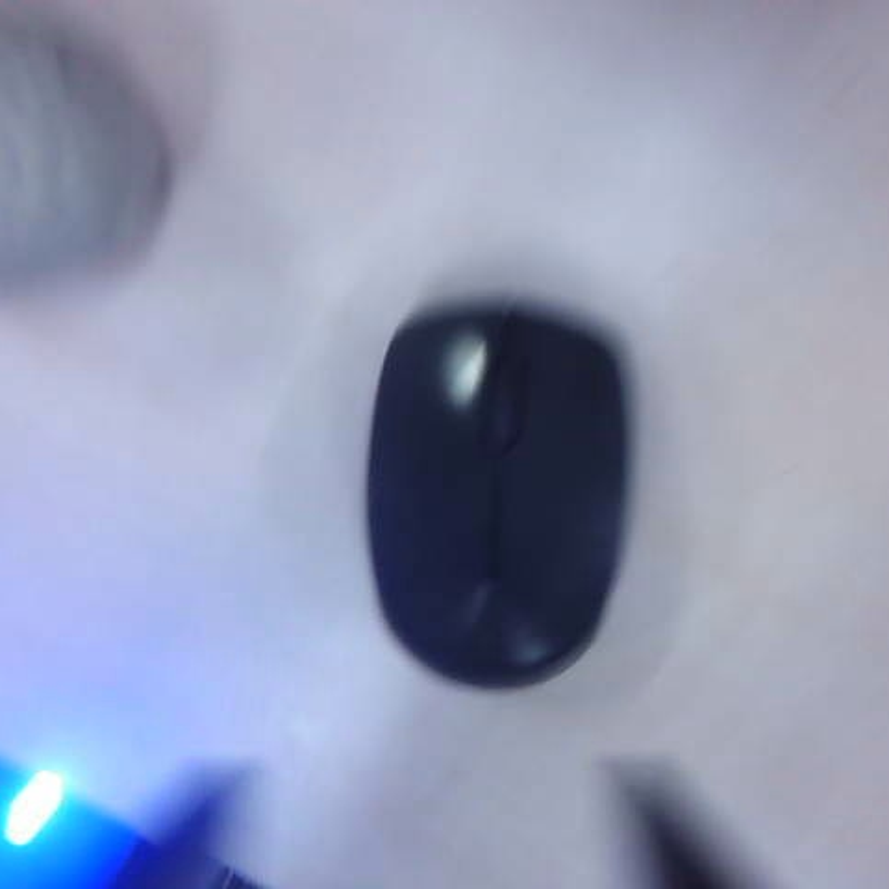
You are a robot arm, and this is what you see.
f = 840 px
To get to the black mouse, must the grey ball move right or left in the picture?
right

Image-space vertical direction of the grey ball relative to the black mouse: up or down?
up

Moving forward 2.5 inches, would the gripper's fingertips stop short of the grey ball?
yes

